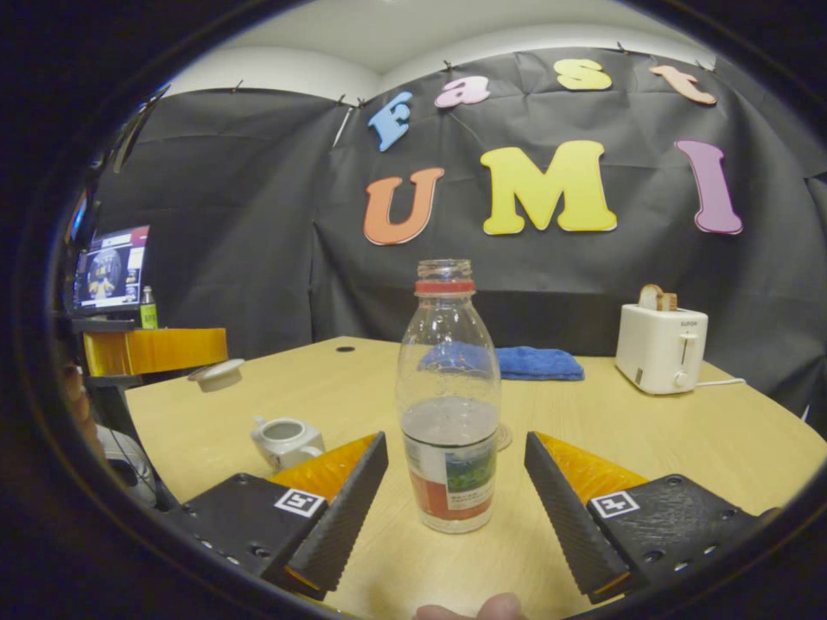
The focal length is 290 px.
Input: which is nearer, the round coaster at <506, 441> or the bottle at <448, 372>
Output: The bottle.
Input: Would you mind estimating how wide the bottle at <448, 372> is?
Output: 0.057 metres.
